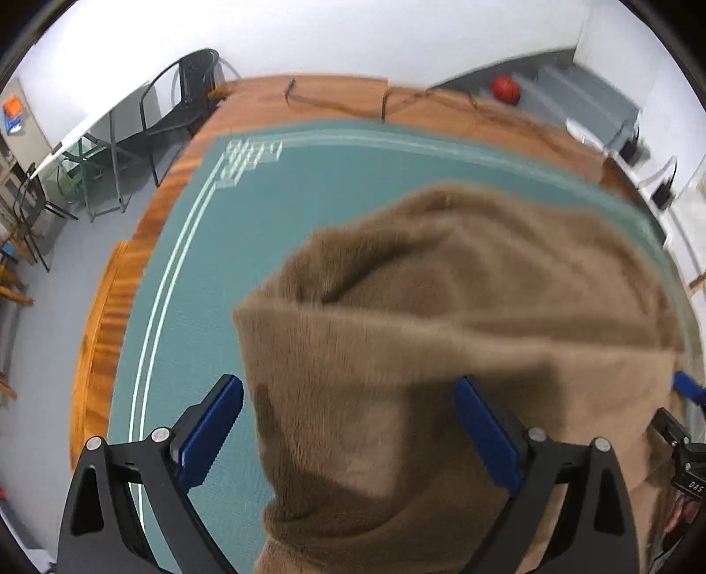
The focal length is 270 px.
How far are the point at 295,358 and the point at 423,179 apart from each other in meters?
0.21

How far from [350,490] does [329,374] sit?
58mm

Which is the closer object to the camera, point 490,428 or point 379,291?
point 490,428

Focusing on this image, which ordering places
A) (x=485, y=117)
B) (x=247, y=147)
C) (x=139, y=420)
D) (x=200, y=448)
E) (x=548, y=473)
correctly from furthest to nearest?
1. (x=485, y=117)
2. (x=247, y=147)
3. (x=139, y=420)
4. (x=200, y=448)
5. (x=548, y=473)

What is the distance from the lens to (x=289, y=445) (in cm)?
11.1

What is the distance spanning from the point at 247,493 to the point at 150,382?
0.11 meters

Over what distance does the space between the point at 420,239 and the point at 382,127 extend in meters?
0.20

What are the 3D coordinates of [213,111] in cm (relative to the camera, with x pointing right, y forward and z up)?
(-76.3, 111.9, 107.5)

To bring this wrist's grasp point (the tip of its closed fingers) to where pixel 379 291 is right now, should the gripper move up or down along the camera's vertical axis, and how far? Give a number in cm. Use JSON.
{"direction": "up", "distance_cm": 4.1}

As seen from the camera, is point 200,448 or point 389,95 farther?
point 389,95

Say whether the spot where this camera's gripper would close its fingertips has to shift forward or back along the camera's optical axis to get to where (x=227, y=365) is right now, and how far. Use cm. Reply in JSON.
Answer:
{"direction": "forward", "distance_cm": 3.5}

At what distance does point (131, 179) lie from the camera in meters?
1.40

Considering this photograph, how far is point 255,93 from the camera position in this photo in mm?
357

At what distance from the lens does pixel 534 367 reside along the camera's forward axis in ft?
0.36

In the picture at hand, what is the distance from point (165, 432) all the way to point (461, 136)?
39.8cm

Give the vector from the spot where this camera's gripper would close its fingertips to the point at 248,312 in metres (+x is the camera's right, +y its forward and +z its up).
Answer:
(-0.054, 0.011, 0.029)

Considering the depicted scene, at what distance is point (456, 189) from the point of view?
189 mm

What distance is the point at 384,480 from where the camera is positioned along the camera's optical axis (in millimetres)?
104

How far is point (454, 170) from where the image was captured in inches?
9.67

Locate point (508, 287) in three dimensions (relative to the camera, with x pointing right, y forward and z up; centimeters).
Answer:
(11.2, 16.6, 1.0)

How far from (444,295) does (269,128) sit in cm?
29.4

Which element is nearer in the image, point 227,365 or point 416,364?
point 416,364

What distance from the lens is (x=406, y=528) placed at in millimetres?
93

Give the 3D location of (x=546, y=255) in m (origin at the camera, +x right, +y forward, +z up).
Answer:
(0.166, 0.181, 0.038)

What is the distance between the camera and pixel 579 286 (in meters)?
0.17

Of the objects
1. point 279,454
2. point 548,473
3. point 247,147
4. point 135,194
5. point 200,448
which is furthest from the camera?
point 135,194

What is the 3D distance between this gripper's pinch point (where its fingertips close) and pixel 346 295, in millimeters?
48
